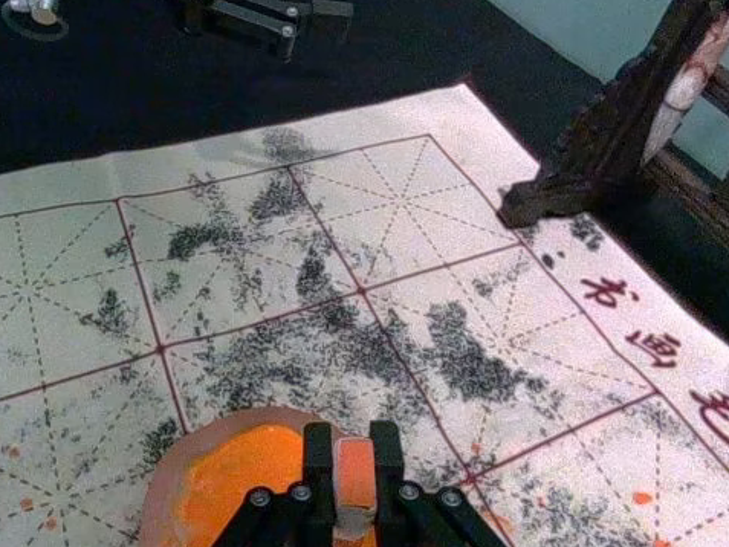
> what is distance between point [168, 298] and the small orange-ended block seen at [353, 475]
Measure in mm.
158 mm
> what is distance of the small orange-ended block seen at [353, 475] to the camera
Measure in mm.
151 mm
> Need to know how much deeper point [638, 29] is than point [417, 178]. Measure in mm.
57 mm
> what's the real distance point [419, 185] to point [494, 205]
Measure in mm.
44 mm
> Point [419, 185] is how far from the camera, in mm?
353 mm
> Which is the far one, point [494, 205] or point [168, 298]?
Point [494, 205]
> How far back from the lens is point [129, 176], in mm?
325 mm
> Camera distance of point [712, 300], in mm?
320 mm
